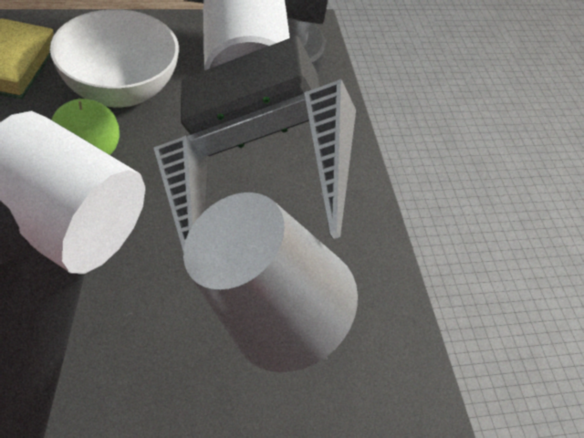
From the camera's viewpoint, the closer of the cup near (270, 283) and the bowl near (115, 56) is the cup.
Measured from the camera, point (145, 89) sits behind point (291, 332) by 34.7 cm.
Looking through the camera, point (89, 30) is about 80.2 cm away.
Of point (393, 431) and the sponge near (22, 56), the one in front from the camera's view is point (393, 431).
